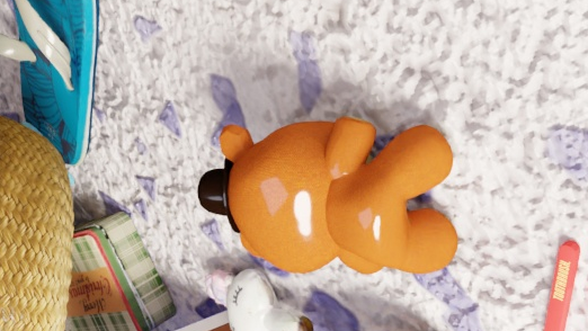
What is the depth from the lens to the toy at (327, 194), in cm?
67.3
